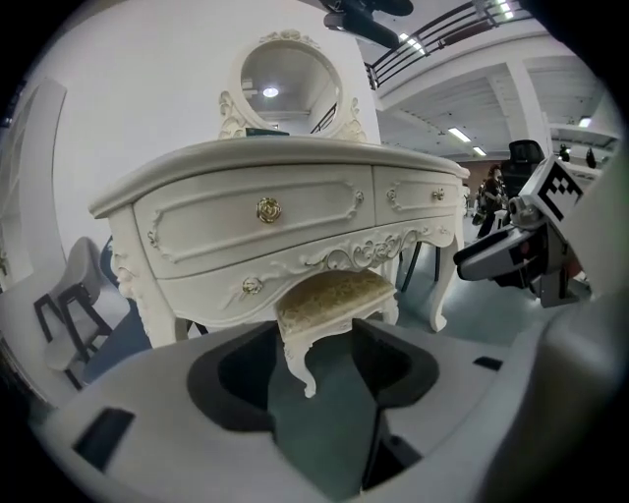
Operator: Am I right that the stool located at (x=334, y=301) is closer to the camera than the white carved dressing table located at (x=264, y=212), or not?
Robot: no
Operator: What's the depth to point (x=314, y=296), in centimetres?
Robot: 38.1 centimetres
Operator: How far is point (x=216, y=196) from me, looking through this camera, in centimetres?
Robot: 14.9 centimetres
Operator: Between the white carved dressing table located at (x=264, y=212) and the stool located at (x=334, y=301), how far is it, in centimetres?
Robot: 27.9 centimetres
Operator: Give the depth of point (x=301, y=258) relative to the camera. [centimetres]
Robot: 22.1 centimetres
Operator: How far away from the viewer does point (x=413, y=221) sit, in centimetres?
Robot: 29.8 centimetres
